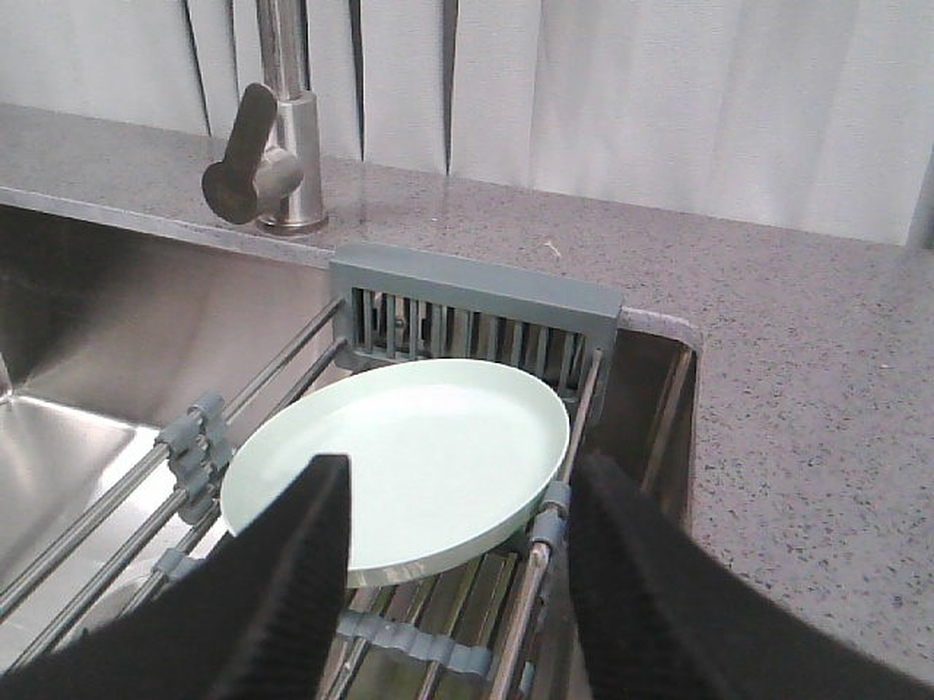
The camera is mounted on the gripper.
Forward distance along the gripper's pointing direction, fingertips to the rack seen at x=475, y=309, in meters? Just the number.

0.331

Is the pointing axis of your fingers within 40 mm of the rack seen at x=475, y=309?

No

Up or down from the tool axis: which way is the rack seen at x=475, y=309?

down

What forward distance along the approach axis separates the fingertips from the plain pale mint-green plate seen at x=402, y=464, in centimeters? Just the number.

24.2

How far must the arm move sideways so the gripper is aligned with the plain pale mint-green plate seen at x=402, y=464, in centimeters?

3.0 to the left

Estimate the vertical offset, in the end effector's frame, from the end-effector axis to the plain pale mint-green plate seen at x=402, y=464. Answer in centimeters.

14.5 down

